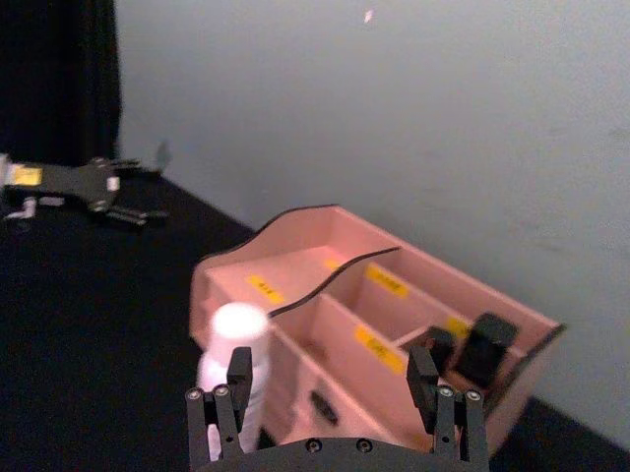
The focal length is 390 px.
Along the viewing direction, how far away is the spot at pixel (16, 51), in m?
around 0.781 m
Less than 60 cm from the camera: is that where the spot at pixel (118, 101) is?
no
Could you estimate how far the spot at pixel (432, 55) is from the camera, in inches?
around 17.3 in
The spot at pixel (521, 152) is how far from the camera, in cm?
around 39.9 cm
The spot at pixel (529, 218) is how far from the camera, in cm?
around 40.7 cm
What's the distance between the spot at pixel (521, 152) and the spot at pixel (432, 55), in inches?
around 5.9 in
